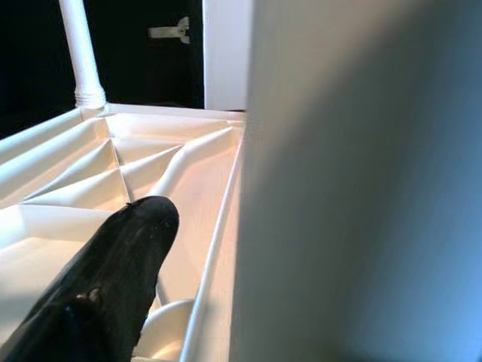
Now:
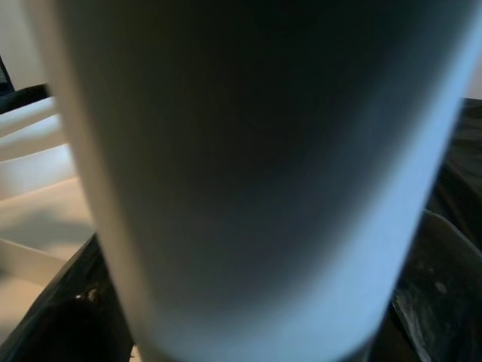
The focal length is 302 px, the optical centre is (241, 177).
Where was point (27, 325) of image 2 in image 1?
on the gripper
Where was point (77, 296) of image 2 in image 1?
on the gripper
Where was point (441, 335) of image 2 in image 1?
out of view
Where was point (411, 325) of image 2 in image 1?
out of view
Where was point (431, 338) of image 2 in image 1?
out of view
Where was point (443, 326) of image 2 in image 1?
out of view
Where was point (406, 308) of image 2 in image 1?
out of view
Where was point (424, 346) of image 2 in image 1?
out of view
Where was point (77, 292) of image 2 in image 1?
on the gripper
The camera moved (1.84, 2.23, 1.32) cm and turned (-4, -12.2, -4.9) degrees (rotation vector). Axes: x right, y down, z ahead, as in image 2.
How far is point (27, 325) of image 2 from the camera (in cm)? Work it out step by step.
In image 1: it moves with the camera, so can't triangulate
Estimated depth ~ 5.7 cm
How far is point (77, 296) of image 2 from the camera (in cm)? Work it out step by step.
In image 1: it moves with the camera, so can't triangulate
Estimated depth ~ 5.9 cm
